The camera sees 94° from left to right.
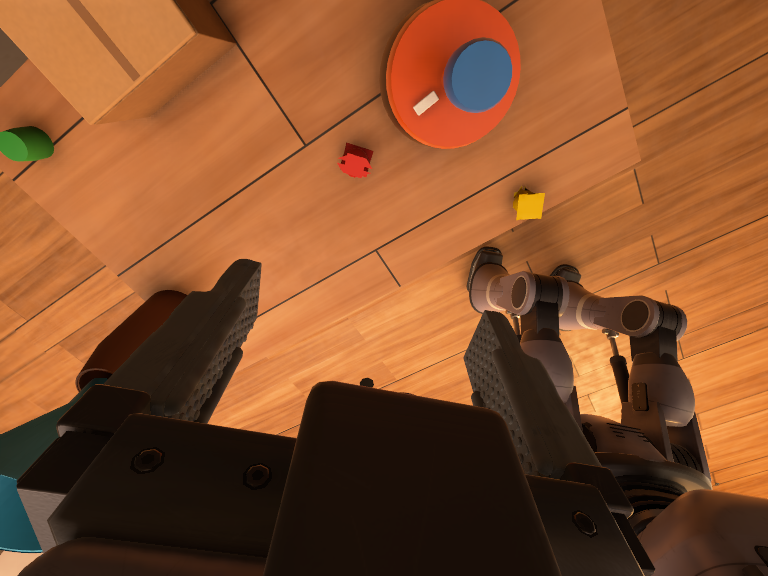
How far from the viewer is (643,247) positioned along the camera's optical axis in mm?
1281

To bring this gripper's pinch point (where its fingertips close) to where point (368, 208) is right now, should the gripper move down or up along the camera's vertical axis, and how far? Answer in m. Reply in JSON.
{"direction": "up", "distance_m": 0.103}

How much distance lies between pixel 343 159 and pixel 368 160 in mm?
28

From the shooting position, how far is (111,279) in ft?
4.422

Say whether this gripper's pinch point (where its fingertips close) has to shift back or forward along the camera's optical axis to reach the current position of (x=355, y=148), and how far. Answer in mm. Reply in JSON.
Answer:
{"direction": "forward", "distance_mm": 211}

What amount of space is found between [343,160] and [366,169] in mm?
25

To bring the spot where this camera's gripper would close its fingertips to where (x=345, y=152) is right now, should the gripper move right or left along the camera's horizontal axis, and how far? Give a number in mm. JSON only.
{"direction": "left", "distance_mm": 35}

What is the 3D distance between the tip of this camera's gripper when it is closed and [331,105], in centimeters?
28.8

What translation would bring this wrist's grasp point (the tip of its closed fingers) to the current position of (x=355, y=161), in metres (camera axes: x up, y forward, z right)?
(0.138, 0.204, -0.022)

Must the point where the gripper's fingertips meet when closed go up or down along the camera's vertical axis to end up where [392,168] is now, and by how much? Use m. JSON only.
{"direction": "up", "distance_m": 0.141}

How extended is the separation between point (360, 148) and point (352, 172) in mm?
35

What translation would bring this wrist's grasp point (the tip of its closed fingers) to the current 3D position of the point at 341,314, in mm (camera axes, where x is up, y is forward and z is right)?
(-25, 330, -51)

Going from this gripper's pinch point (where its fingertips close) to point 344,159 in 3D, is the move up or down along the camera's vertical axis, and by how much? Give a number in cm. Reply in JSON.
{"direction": "up", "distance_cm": 13.9}

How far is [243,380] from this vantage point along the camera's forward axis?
5.236ft

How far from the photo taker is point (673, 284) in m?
1.355

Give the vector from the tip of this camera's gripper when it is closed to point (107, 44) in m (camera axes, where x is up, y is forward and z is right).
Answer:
(0.191, 0.110, -0.199)

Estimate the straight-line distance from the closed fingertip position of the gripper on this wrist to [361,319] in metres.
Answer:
1.285

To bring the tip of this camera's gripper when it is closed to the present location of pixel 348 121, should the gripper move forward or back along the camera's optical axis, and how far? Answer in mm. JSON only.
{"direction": "forward", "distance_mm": 213}

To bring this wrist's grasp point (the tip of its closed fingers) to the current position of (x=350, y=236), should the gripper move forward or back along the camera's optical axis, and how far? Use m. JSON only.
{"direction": "forward", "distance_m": 0.275}

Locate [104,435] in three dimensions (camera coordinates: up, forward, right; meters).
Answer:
(-0.029, 0.071, -0.055)
